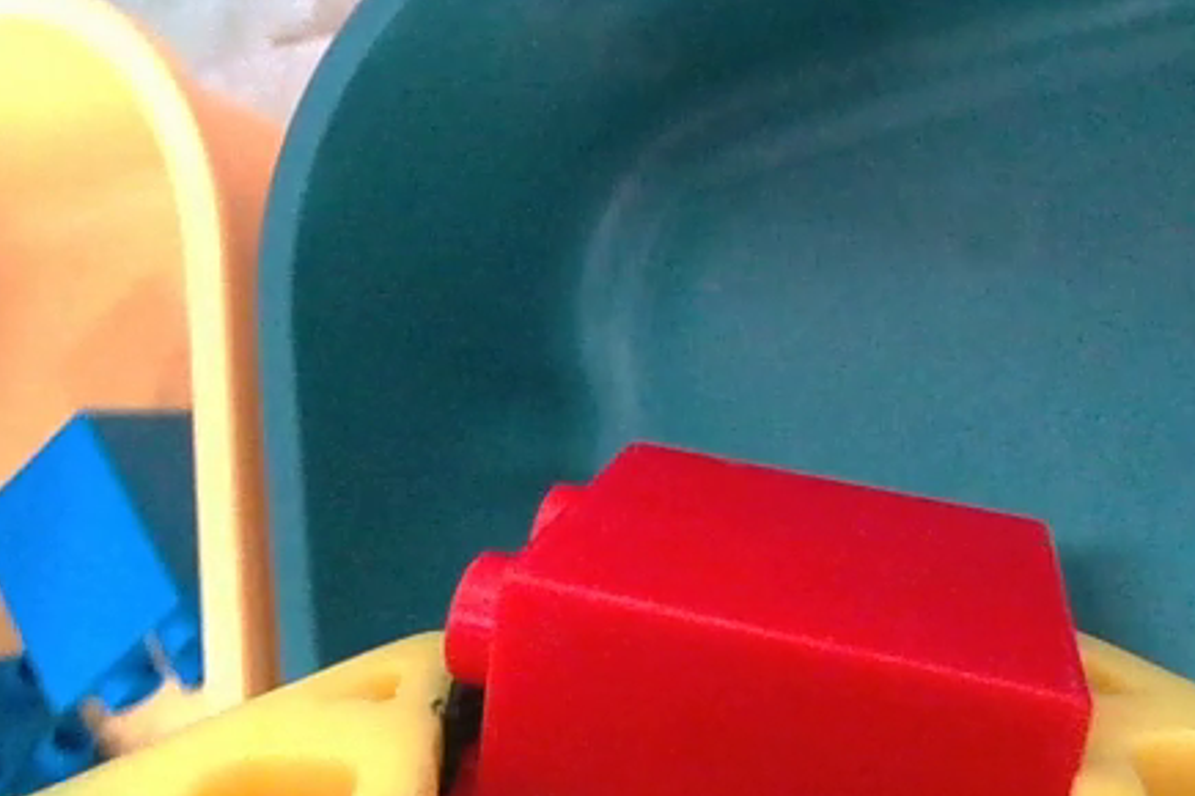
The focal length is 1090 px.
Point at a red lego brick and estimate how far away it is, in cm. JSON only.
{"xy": [789, 704], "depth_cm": 6.0}
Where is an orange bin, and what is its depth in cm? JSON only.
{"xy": [50, 196], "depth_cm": 21.9}
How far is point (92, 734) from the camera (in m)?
0.21
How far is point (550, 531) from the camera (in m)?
0.07
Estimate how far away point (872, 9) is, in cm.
15.8
